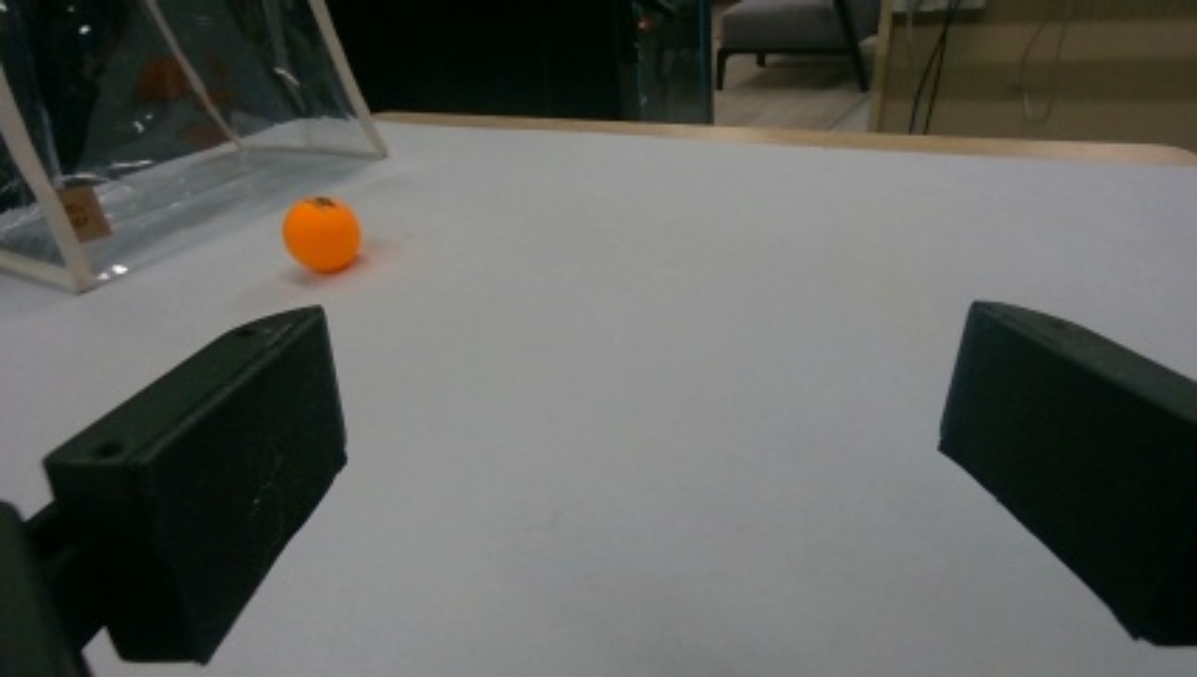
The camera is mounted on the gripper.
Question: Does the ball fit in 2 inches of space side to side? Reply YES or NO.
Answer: YES

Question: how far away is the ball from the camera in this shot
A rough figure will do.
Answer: 13 inches

